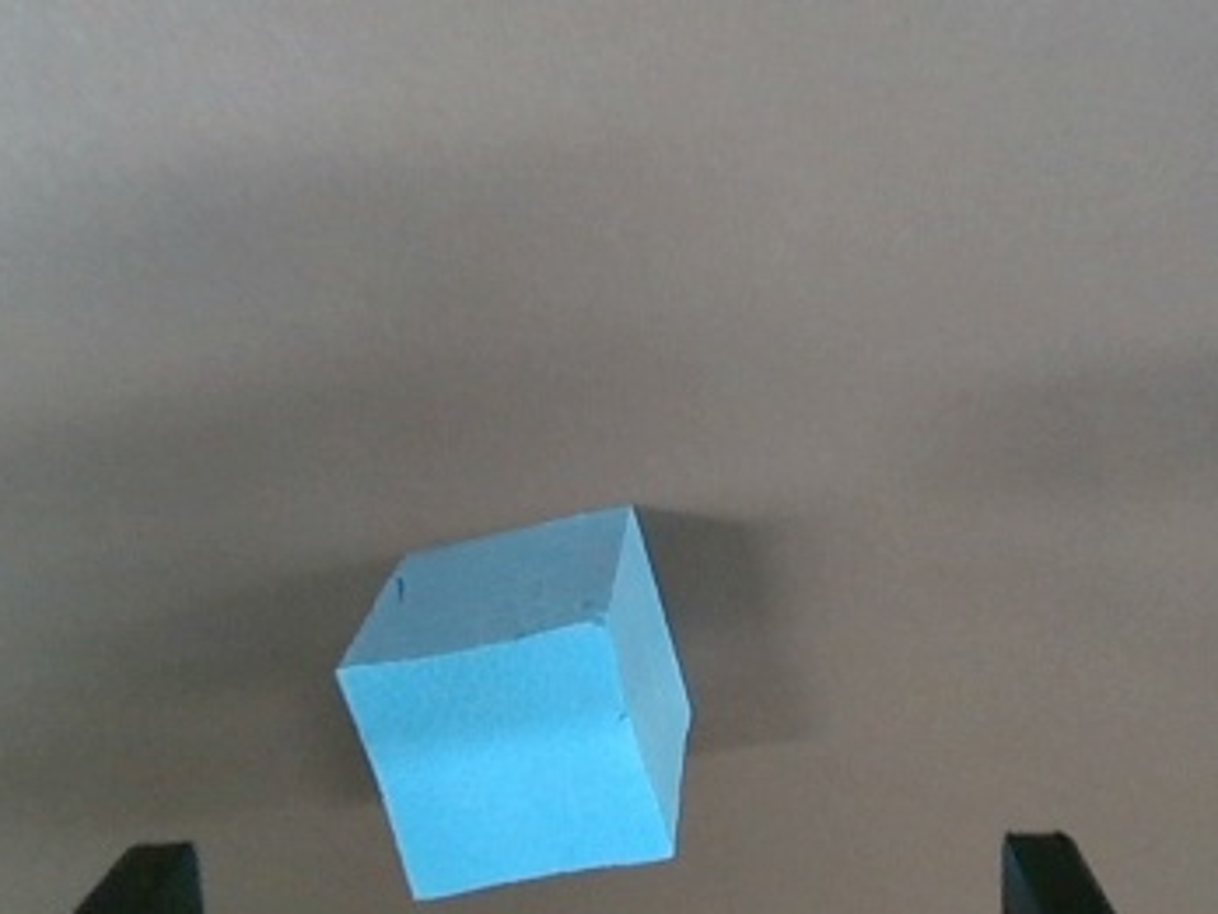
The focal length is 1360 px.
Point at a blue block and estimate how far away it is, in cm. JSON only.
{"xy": [523, 709], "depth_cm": 27.8}
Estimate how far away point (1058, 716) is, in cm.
33.8
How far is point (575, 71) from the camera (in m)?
0.299
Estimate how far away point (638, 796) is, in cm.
28.2
